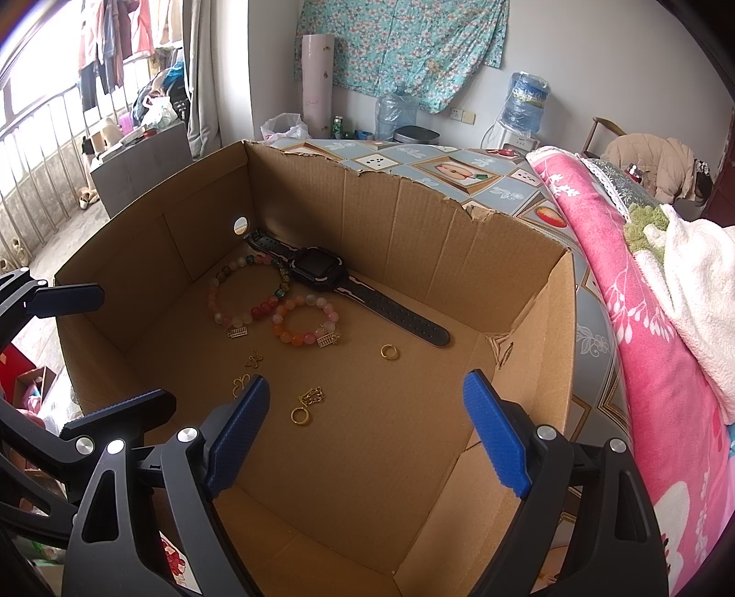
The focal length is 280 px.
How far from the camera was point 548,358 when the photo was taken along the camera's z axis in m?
0.123

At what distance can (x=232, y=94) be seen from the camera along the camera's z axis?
1.218 m

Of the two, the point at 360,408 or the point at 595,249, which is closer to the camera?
the point at 360,408

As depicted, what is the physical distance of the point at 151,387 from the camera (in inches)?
7.53

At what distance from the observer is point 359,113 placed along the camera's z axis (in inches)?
67.21

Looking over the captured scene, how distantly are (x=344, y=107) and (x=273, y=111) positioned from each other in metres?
0.532

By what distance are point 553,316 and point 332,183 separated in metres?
0.197

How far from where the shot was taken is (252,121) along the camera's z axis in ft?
4.491

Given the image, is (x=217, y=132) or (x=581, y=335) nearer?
(x=581, y=335)

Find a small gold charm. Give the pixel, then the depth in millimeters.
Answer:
(313, 396), 207 millimeters

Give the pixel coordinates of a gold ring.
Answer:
(301,416)

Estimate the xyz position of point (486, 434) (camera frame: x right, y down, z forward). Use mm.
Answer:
(44, 48, 88)

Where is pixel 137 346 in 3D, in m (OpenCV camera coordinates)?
(-0.225, 0.044, 0.212)

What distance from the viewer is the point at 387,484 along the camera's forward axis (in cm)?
16.9

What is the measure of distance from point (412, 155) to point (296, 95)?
64.87 inches

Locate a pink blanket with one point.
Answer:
[643, 322]

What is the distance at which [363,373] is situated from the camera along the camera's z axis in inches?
8.73

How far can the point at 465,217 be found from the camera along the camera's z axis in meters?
0.187

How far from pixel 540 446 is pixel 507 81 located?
209.8 cm
